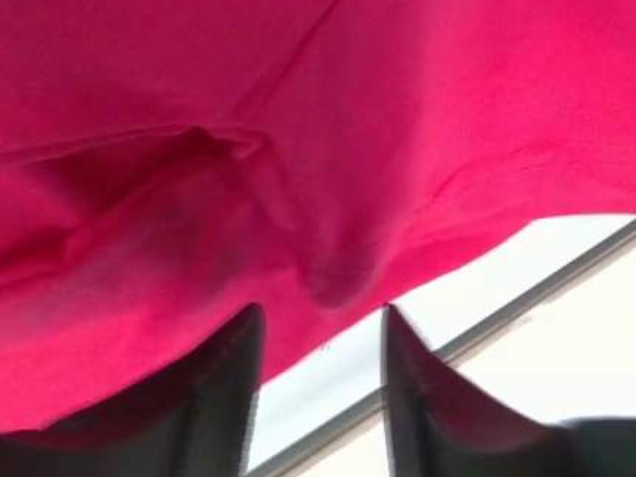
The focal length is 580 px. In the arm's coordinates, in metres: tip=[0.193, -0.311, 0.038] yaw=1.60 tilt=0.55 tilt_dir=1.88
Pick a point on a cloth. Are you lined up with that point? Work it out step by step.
Cloth: pixel (163, 108)
Where the gripper would land: (294, 279)
Error right in the image ≈ -0.024 m
Error up in the image ≈ 0.057 m
Image right, in the arm's axes = (cos(yaw), sin(yaw)) = (cos(1.60), sin(1.60)) = (-0.029, 1.000)
Image up, in the arm's axes = (-sin(yaw), cos(yaw)) = (-1.000, -0.029)
Move = error right * image right + error up * image up = -0.024 * (-0.029, 1.000) + 0.057 * (-1.000, -0.029) = (-0.056, -0.026) m
Goal = tip + move = (0.193, -0.311) + (-0.056, -0.026) = (0.137, -0.337) m
Length of the move = sqrt((-0.056)^2 + (-0.026)^2) = 0.062 m
Lined up (within 0.02 m)? 0.062 >= 0.02, so no
